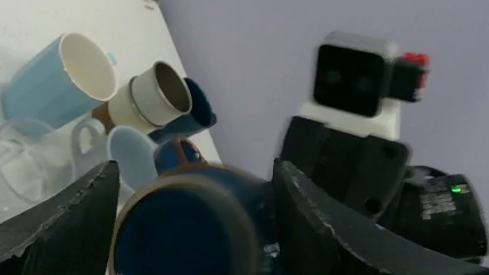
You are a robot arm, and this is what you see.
Q1. Suppose a straight sweep across the picture passes the navy mug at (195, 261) and then the grey-blue cup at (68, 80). Does it end on the left or right side?
A1. left

Q2. If each object's y is its pixel distance from the top edge of the image, which is nearer zero, the navy mug or the grey-blue cup?
A2. the grey-blue cup

Q3. Imagine arms parked at each side of the frame. Which arm, left or right, would need to stretch more to reach the grey-blue cup?
A3. right

Q4. Suppose a depth sensor's output is colored so far things are bright and near things are dark. Which of the grey-blue cup or the navy mug shows up brighter?
A4. the grey-blue cup

